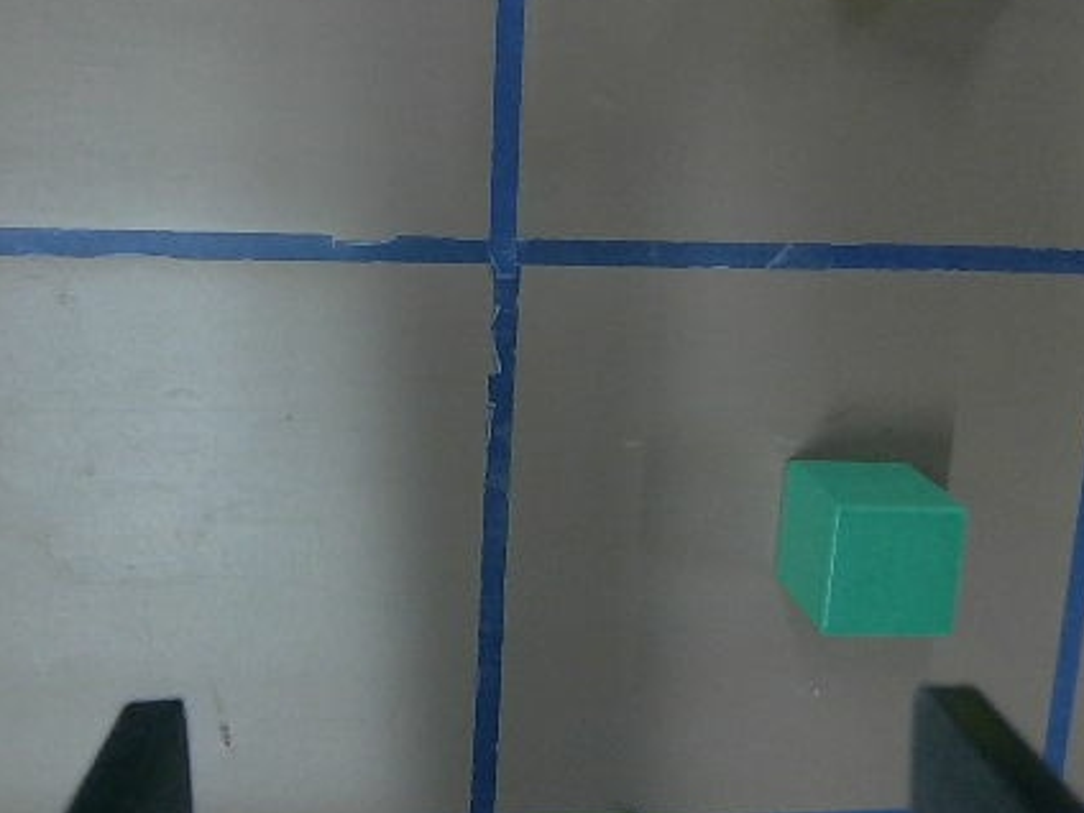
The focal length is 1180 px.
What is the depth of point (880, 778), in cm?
49.4
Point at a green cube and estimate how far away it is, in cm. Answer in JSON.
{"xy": [870, 543], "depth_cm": 41.7}
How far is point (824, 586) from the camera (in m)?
0.42
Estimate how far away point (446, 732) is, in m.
0.47
